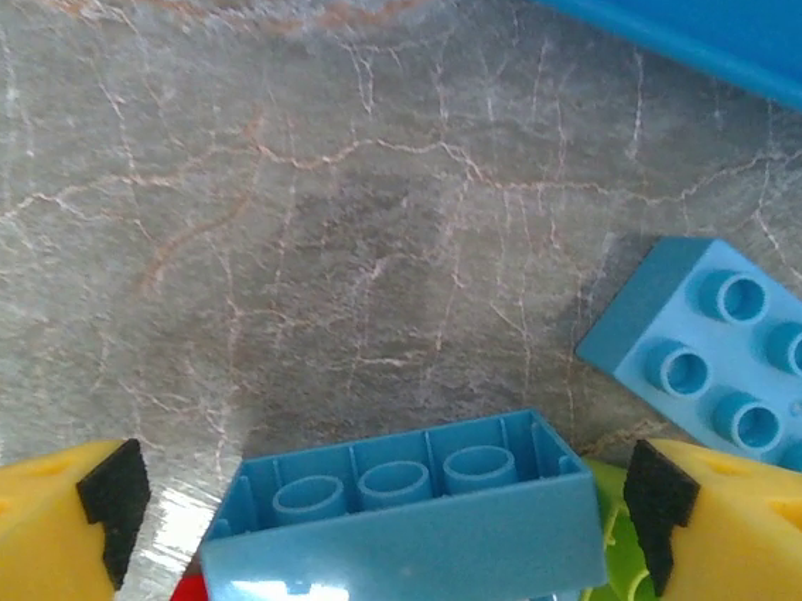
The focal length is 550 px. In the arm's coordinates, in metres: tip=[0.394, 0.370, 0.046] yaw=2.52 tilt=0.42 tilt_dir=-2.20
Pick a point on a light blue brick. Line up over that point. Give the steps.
Light blue brick: pixel (399, 523)
Spot straight below the gripper: (385, 454)
Error right in the image ≈ 0.003 m
Error up in the image ≈ -0.005 m
Image right, in the arm's axes = (cos(yaw), sin(yaw)) = (cos(2.52), sin(2.52)) = (-0.813, 0.582)
Image up, in the arm's axes = (-sin(yaw), cos(yaw)) = (-0.582, -0.813)
Move = error right · image right + error up · image up = 0.003 · (-0.813, 0.582) + (-0.005) · (-0.582, -0.813) = (0.000, 0.006) m
Target = tip + move = (0.394, 0.370) + (0.000, 0.006) = (0.394, 0.376) m
Distance to move = √(0.000² + 0.006²) = 0.006 m
Already lined up (within 0.02 m)? 0.006 < 0.02, so yes
